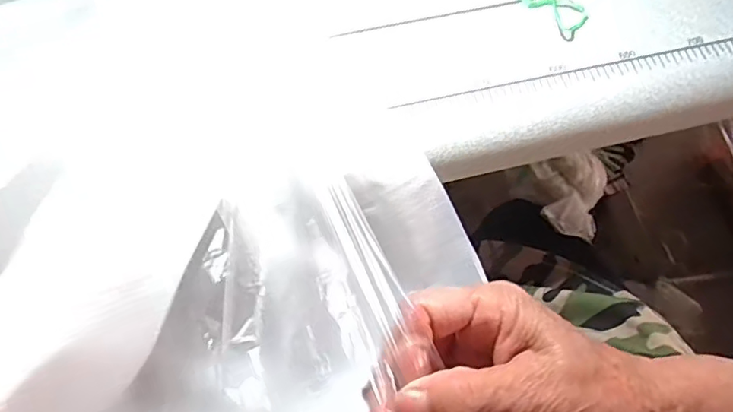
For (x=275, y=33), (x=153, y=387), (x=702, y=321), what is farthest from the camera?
(x=702, y=321)

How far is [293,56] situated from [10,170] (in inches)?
7.03

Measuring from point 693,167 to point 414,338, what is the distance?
2.982ft

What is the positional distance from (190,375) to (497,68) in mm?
258

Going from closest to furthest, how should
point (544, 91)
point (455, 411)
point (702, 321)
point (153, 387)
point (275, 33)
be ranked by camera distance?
point (455, 411)
point (153, 387)
point (544, 91)
point (275, 33)
point (702, 321)

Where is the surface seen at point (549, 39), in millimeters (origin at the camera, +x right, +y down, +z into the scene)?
(123, -112, 377)

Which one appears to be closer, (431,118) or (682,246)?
(431,118)

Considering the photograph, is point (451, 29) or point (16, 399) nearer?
point (16, 399)

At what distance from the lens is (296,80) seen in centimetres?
37.9

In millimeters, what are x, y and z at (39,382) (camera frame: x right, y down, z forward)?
(-107, 59, 206)

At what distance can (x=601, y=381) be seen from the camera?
0.225 metres

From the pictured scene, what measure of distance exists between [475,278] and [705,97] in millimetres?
190

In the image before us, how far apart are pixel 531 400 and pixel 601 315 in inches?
9.86

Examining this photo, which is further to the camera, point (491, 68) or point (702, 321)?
point (702, 321)

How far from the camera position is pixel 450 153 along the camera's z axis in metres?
0.360

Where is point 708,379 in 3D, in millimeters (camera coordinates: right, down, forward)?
(153, 78, 242)

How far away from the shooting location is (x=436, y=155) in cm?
36.0

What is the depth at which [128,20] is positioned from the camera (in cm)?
39.8

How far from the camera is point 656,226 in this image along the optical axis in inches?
37.99

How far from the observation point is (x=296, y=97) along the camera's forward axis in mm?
367

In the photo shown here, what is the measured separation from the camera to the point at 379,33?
0.396m

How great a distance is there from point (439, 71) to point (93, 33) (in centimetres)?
22.0

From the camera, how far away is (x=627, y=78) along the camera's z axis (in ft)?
1.185
